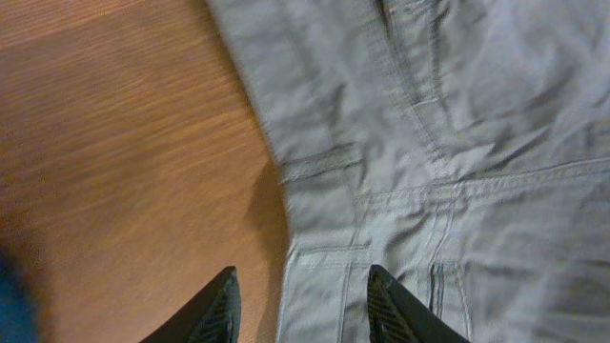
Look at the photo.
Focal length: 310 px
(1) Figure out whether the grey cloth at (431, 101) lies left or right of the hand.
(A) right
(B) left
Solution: (A) right
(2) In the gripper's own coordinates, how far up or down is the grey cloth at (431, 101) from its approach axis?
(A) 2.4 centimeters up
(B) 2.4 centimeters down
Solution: (A) 2.4 centimeters up
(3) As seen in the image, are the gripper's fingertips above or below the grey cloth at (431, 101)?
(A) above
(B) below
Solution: (B) below
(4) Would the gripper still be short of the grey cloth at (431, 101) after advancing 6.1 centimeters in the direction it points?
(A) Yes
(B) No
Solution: (A) Yes
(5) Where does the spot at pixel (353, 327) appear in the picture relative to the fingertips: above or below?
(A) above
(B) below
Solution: (B) below
